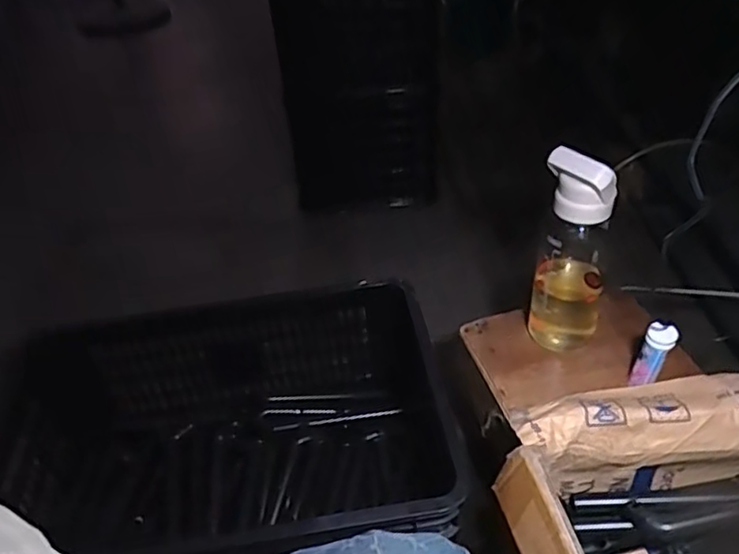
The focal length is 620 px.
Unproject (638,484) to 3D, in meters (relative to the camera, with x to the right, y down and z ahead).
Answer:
(0.289, 0.224, 0.663)

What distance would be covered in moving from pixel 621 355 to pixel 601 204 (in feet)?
0.805

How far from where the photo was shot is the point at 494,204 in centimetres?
157.8

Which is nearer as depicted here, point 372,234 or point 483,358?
point 483,358

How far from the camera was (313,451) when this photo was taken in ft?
2.838

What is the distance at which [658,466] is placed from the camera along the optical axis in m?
0.638

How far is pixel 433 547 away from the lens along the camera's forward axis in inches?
17.94

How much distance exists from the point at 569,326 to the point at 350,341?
0.320 metres

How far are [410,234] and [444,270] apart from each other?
134 millimetres

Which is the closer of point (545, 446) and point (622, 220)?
point (545, 446)

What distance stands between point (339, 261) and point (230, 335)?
769 millimetres

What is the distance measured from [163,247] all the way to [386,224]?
0.585 m

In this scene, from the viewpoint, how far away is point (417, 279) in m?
1.591

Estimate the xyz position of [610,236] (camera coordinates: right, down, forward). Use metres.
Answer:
(0.543, -0.092, 1.387)

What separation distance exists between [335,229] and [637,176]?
72.8cm

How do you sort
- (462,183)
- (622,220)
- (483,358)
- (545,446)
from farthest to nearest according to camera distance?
1. (462,183)
2. (622,220)
3. (483,358)
4. (545,446)

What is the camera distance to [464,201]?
1571 mm

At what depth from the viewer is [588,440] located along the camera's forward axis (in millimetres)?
616

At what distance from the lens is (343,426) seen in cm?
90.4

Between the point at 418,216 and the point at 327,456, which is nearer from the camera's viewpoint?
the point at 327,456

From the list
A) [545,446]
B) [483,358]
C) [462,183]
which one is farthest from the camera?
[462,183]

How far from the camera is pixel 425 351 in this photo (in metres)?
0.982

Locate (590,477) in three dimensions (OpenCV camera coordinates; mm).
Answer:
(237, 215, 660)
